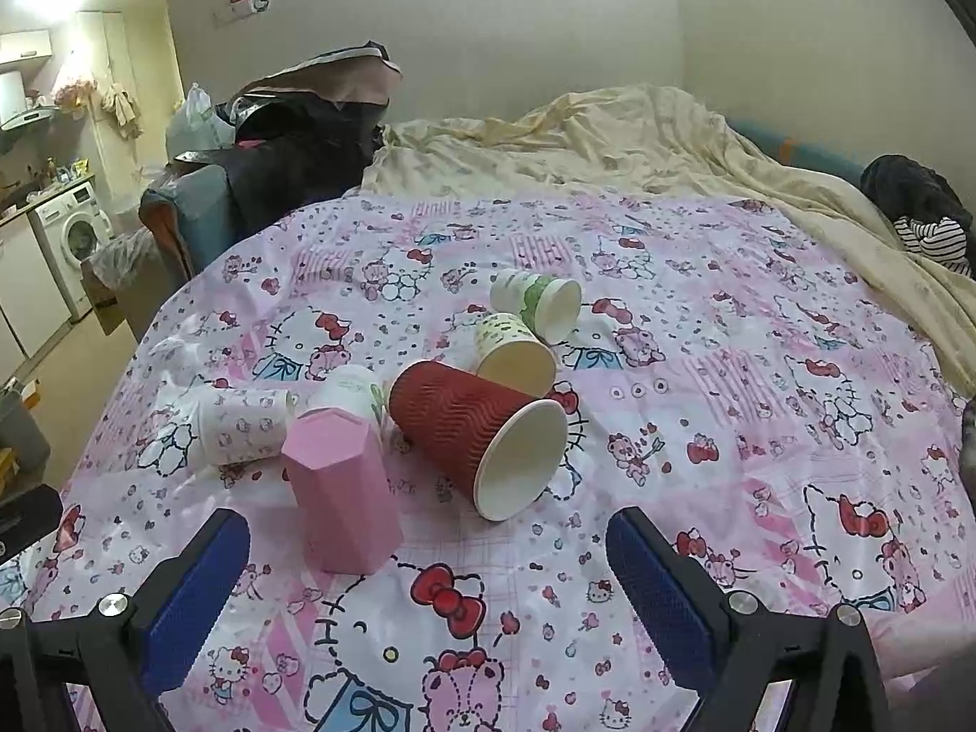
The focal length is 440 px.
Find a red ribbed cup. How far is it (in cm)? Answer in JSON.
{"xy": [450, 413], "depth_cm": 28.5}
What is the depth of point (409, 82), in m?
1.365
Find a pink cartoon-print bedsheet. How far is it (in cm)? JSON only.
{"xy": [737, 391], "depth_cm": 33.3}
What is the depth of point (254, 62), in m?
1.259
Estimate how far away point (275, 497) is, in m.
0.323
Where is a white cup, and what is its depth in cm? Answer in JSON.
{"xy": [548, 301], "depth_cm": 41.8}
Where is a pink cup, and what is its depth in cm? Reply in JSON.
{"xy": [336, 471], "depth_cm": 22.3}
